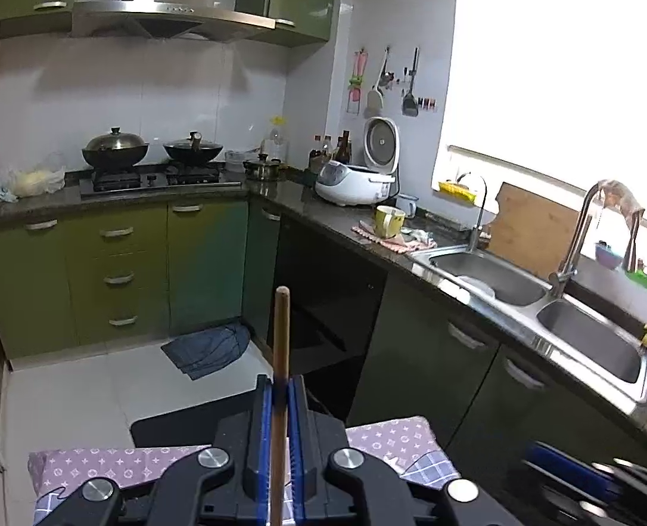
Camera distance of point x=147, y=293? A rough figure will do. 62 inches.
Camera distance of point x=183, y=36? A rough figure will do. 64 inches.
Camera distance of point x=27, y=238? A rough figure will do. 44 inches.
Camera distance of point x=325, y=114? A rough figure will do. 75 inches.
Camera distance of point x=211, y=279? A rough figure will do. 69 inches.
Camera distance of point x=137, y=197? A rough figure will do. 54 inches.
